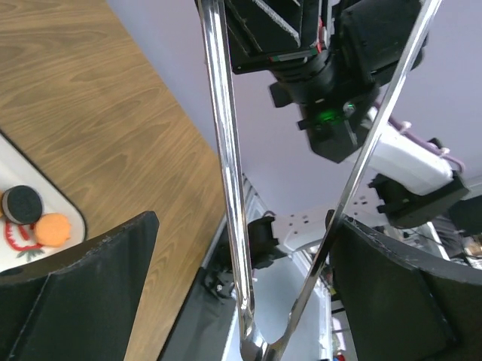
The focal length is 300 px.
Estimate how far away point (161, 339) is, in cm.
43.8
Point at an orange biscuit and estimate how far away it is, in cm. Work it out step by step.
Pixel: (53, 227)
Opposite edges: (52, 213), (52, 246)
Size in pixels = 246 - 213 = 33 px
Physical size ≈ 3.9 cm
Distance from the camera = focal length × physical size / size in pixels = 300 × 3.9 / 33 = 35.5 cm
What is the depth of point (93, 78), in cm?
53.2
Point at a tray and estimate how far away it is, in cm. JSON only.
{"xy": [19, 248], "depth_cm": 32.8}
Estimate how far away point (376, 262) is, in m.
0.10
